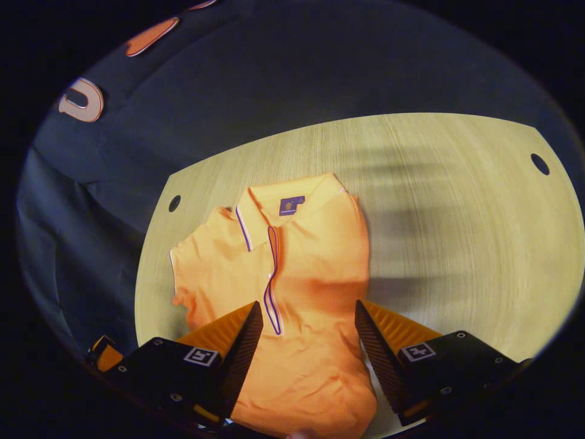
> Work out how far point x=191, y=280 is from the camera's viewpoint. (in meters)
about 0.286m
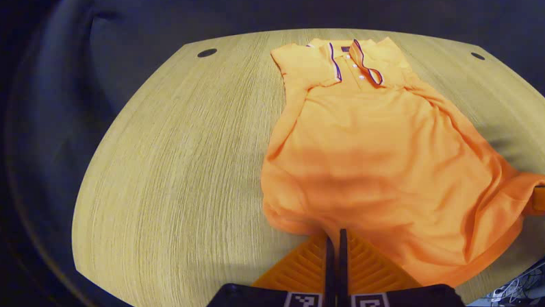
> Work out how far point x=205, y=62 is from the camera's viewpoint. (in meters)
about 0.493m
